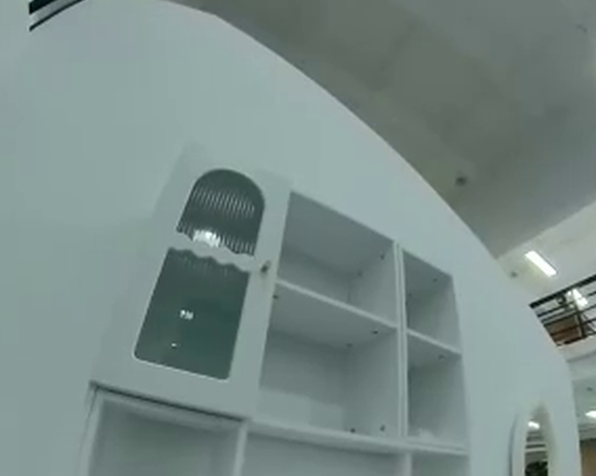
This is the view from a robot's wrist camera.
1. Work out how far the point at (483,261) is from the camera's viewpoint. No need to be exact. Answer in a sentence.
The distance between the camera and the point at (483,261) comes out to 2.0 meters.
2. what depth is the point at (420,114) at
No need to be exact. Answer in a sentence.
The point at (420,114) appears at a camera distance of 4.2 meters.
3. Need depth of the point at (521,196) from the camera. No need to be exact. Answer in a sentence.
The distance from the camera to the point at (521,196) is 4.5 meters.
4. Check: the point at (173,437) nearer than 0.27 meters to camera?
No
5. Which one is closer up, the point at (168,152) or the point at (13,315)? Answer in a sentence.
Depth-wise, of the point at (168,152) and the point at (13,315), the nearer is the point at (13,315).
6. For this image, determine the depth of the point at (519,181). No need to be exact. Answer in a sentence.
The camera is separated from the point at (519,181) by 4.4 meters.
